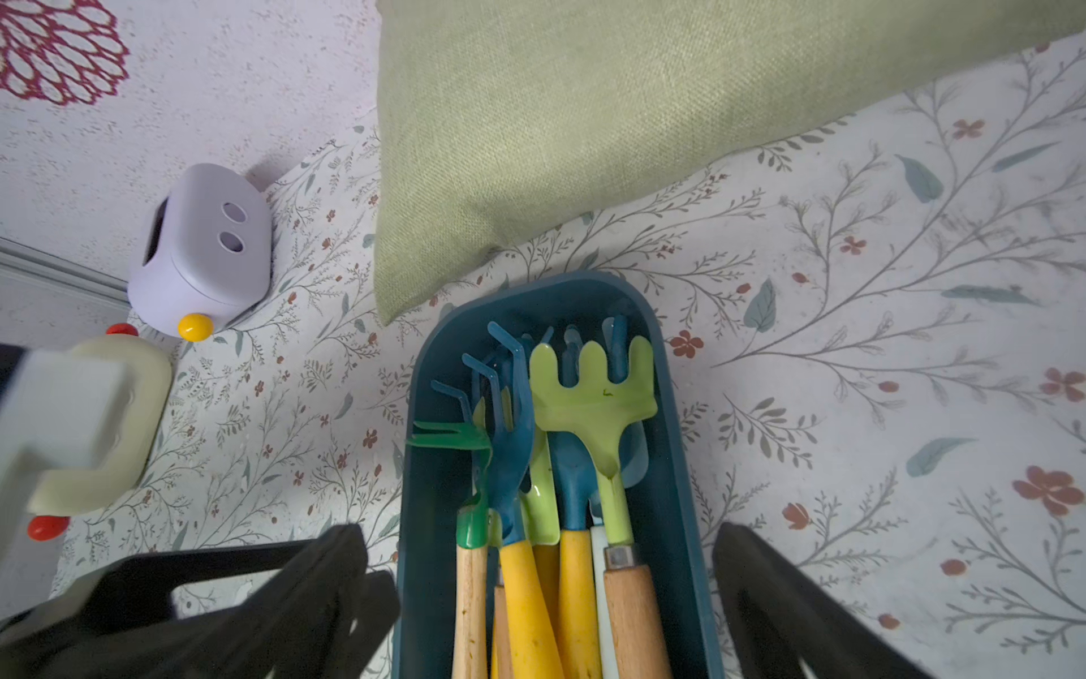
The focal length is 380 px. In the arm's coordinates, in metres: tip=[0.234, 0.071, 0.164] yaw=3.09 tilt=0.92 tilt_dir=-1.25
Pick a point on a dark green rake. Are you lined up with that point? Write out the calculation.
Dark green rake: at (449, 438)
Where the gripper would land if lowered straight down: (651, 519)
Error right in the image ≈ -0.110 m
Error up in the image ≈ 0.041 m
Image right, in the arm's axes = (cos(yaw), sin(yaw)) = (cos(3.09), sin(3.09)) = (-0.999, 0.052)
Image up, in the arm's axes = (-sin(yaw), cos(yaw)) = (-0.052, -0.999)
Move = error right * image right + error up * image up = -0.110 * (-0.999, 0.052) + 0.041 * (-0.052, -0.999) = (0.108, -0.047) m
New position = tip + move = (0.234, 0.071) + (0.108, -0.047) = (0.342, 0.024) m
Length of the move = sqrt(0.108^2 + (-0.047)^2) = 0.118 m
Lined up (within 0.02 m)? 0.118 >= 0.02, so no
